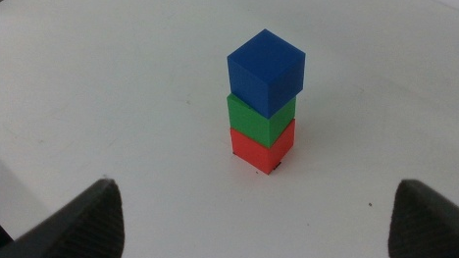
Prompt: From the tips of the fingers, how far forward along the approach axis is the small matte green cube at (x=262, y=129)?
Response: 292 mm in the pointing direction.

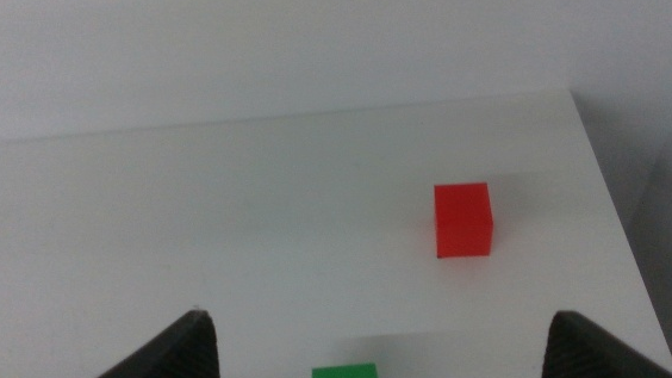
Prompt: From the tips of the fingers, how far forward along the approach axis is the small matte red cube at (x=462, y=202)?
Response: 365 mm in the pointing direction.

